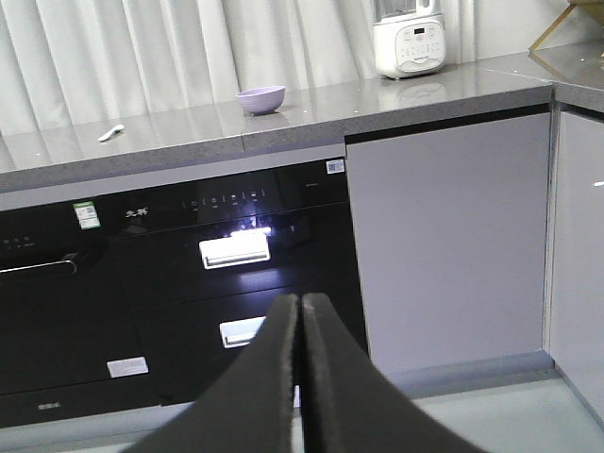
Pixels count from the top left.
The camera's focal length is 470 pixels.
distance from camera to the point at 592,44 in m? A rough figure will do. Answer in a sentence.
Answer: The range from the camera to the point at 592,44 is 1.46 m.
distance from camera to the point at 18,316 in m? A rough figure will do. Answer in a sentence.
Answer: The range from the camera to the point at 18,316 is 1.19 m.
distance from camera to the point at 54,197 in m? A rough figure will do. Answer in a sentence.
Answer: The range from the camera to the point at 54,197 is 1.08 m.
